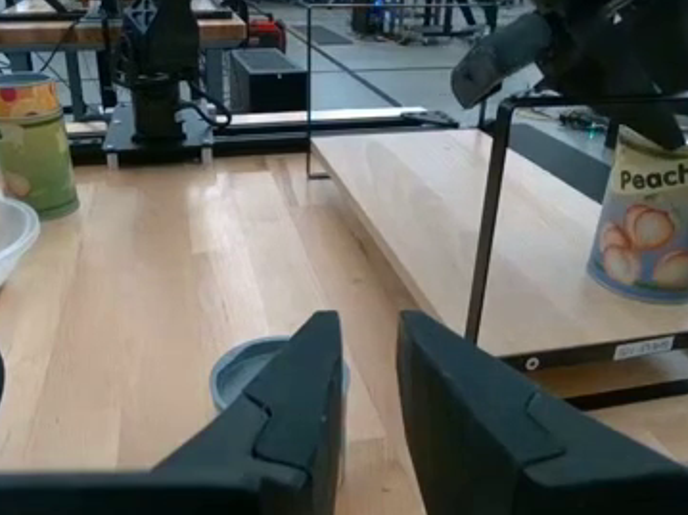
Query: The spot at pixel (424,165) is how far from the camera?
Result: It's roughly 23.6in from the lens.
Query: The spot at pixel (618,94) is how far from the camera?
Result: It's roughly 12.4in from the lens.
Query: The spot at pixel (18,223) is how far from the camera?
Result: It's roughly 18.5in from the lens.
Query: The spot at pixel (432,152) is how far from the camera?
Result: It's roughly 25.0in from the lens.
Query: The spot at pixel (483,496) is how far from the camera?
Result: It's roughly 2.7in from the lens.
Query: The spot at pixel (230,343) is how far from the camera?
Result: It's roughly 16.0in from the lens.
